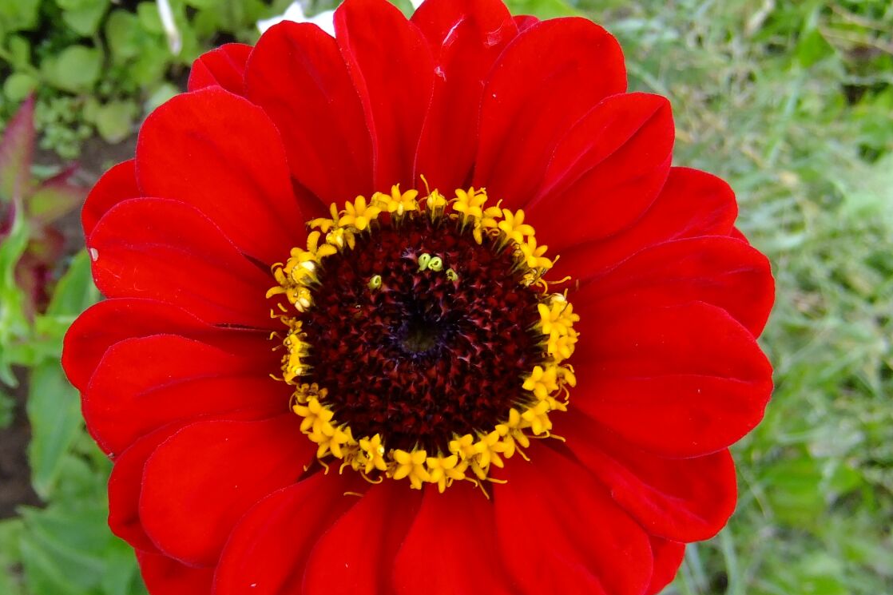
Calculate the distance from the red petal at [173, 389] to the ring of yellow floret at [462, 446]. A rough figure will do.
4 cm
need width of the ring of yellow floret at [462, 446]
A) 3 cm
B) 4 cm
B
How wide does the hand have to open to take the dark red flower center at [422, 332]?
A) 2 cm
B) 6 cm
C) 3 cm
C
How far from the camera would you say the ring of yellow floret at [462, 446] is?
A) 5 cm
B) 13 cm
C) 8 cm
B
